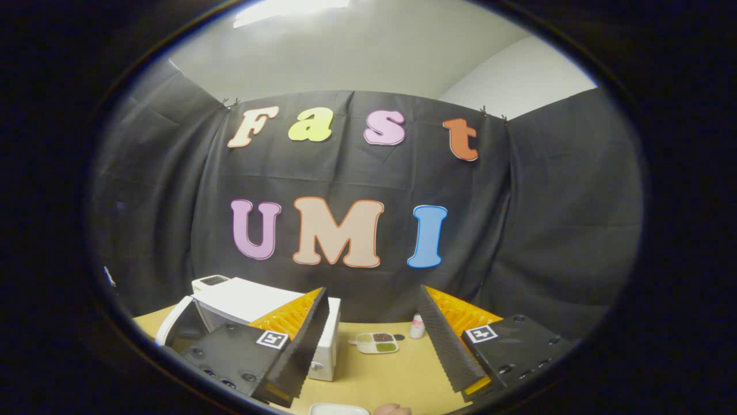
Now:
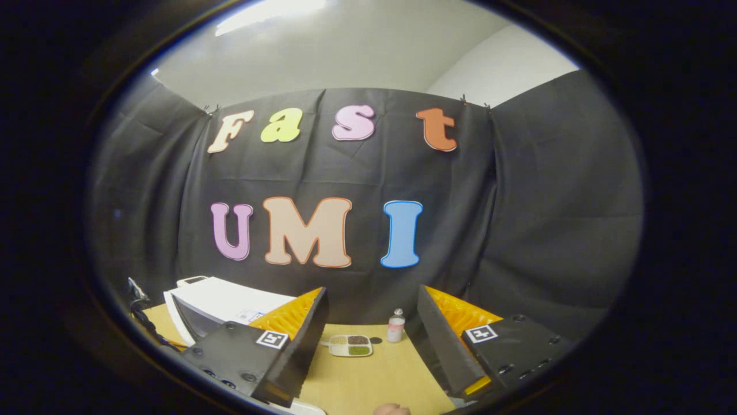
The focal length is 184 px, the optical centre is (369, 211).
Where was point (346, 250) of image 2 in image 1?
[377, 251]
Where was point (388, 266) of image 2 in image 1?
[413, 266]
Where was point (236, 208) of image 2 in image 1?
[261, 206]
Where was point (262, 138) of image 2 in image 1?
[290, 136]
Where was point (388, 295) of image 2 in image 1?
[411, 295]
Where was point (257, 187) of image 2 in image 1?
[286, 185]
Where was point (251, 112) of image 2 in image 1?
[276, 108]
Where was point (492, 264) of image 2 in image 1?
[503, 266]
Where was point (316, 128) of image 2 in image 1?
[347, 130]
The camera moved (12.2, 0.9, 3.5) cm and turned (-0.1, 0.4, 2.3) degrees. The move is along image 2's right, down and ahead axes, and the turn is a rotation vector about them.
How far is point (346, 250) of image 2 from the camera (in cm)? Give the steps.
Same point in image 1: (377, 251)
Lens distortion: small
Corrected for the turn = (377, 251) rotated by (0.1, -0.4, -2.3) degrees = (377, 250)
Parallax in x = 377 - 346 = 31 px
Pixels from centre = 377 - 369 = 8 px
Depth = (focal length * move right - pixels from centre * move ahead) / parallax = (184 * 12.2 - 8 * 3.5) / 31 = (2244.8 - 28) / 31 = 2216.8 / 31 = 71.5 cm
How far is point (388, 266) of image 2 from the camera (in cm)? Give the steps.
Same point in image 1: (413, 266)
Lens distortion: too large to triangulate
Depth: about 71.9 cm
